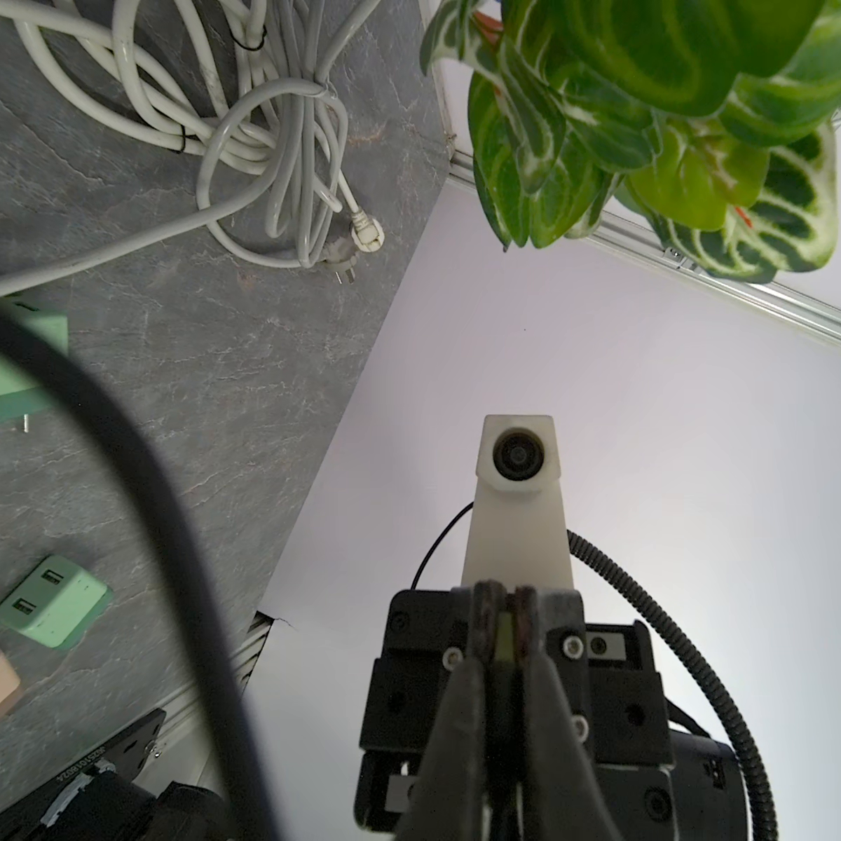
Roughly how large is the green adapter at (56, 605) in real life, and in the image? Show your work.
Physical span ≈ 4.5 cm
Endpoints: (24, 579), (84, 629)
Span in pixels = √((84 - 24)² + (629 - 579)²) = 78 px
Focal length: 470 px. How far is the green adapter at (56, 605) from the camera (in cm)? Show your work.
Depth = focal length × physical span / span in pixels = 470 × 4.5 / 78 = 27.1 cm
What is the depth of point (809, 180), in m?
0.118
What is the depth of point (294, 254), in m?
0.411
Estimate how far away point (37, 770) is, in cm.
35.9
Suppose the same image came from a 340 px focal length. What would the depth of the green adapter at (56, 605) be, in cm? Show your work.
Depth = focal length × physical span / span in pixels = 340 × 4.5 / 78 = 19.6 cm
